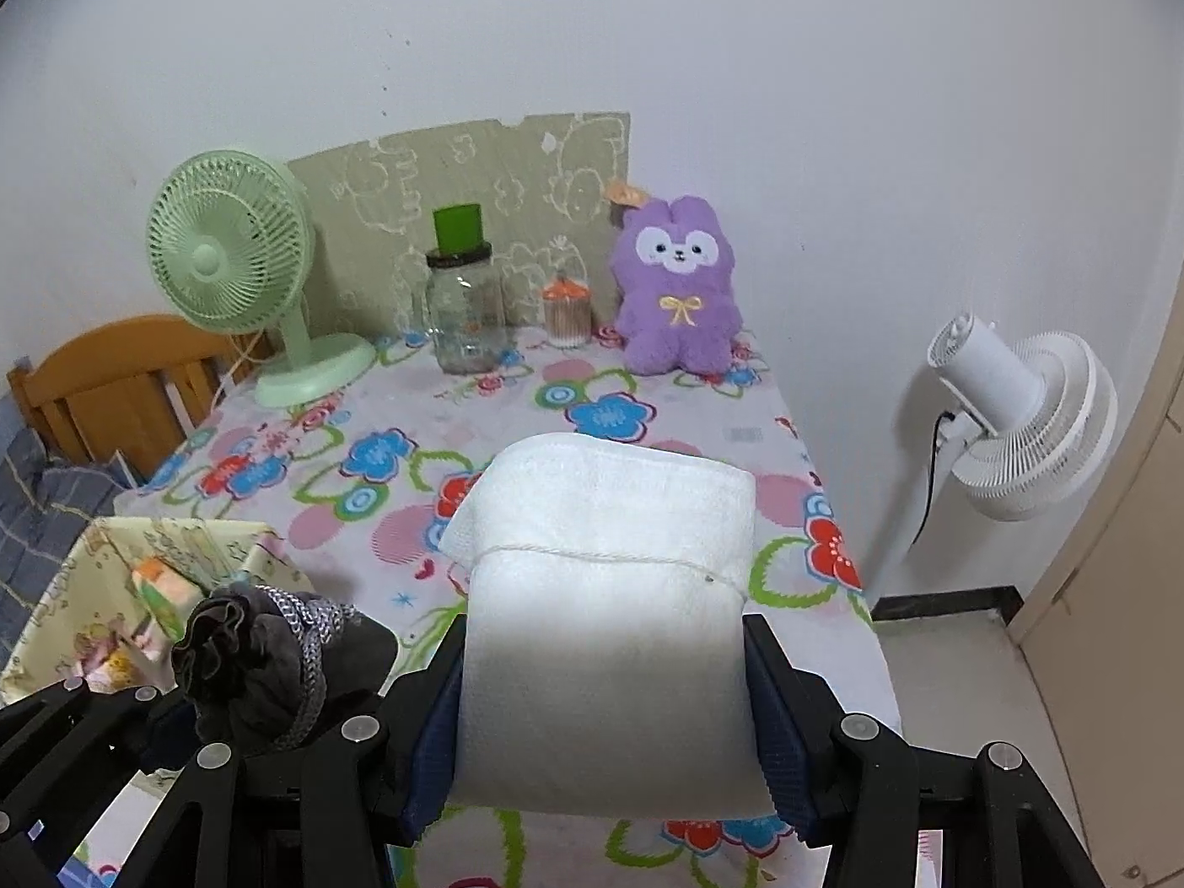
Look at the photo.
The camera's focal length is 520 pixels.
The white towel @ [605, 698] vs the purple plush bunny: which is smaller in real life?
the white towel
To get the white towel @ [605, 698] to the white fan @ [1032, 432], which way does it have to go in the frame: down or up?
up
The purple plush bunny is the goal; which way does the white towel @ [605, 698] move relative to the camera: farther or closer?
farther
Tell me whether the white towel @ [605, 698] has to head closer to the camera or farther from the camera to reach the white fan.
farther
